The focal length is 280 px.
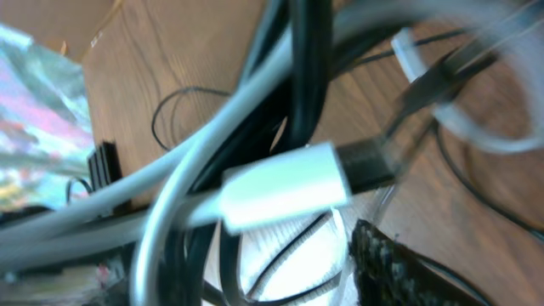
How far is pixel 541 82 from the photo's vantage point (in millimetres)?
212

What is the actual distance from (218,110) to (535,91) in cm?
33.8

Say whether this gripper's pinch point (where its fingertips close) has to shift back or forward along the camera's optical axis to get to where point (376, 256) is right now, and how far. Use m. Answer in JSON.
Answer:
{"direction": "back", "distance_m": 0.021}

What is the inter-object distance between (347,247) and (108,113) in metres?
0.555

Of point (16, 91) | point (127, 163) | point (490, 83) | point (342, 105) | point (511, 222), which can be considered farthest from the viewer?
point (16, 91)

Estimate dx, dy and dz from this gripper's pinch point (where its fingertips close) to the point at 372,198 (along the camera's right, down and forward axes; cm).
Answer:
(9.8, 0.9, 16.5)

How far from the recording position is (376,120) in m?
0.274

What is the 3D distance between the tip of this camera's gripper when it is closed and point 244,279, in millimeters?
249

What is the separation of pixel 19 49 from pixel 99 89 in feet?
0.816

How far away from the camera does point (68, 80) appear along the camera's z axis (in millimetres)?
783

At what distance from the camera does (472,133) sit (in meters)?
0.228

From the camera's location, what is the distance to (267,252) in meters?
0.308

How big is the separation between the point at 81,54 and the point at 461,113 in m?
0.861

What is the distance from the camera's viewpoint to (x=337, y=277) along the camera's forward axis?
0.262m

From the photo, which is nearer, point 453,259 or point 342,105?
point 453,259

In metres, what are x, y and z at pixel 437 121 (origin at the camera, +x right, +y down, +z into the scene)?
(0.150, -0.026, 0.244)

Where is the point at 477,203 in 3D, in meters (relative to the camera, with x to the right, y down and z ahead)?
(0.165, 0.041, 0.217)

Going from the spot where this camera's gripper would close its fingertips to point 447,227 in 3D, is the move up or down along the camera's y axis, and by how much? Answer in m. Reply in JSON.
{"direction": "down", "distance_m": 0.027}

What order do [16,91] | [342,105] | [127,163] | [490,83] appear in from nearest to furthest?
[490,83] → [342,105] → [127,163] → [16,91]

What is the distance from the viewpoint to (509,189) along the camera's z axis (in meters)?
0.208

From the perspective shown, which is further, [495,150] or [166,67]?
[166,67]

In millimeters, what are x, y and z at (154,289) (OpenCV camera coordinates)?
(-25, 30, 60)

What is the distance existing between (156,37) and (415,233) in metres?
0.551

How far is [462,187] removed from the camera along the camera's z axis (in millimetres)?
224

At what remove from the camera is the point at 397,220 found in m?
0.244

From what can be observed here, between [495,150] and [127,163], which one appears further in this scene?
[127,163]

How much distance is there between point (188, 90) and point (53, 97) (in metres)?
0.614
